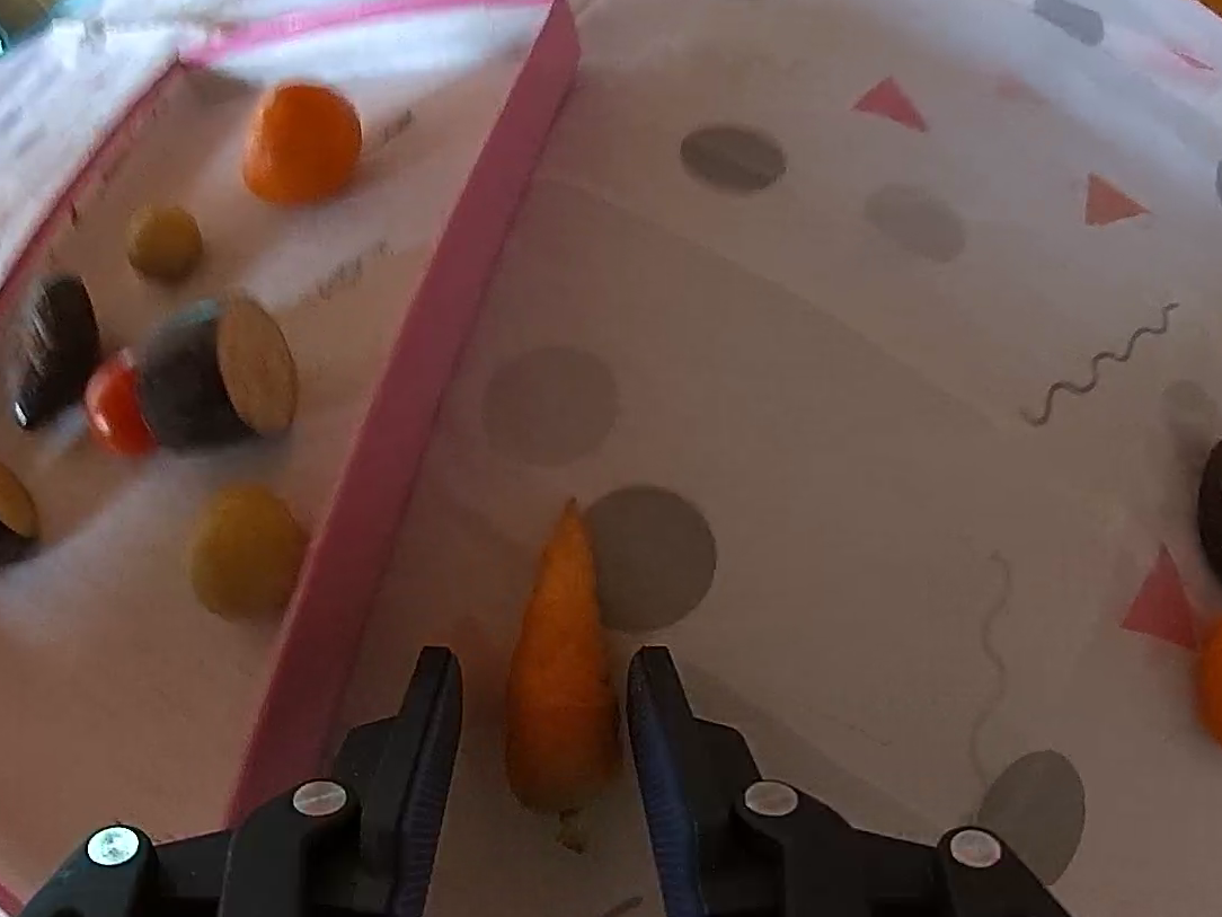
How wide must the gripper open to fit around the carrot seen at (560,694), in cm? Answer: 1.8
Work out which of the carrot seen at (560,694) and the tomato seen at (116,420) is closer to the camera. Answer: carrot
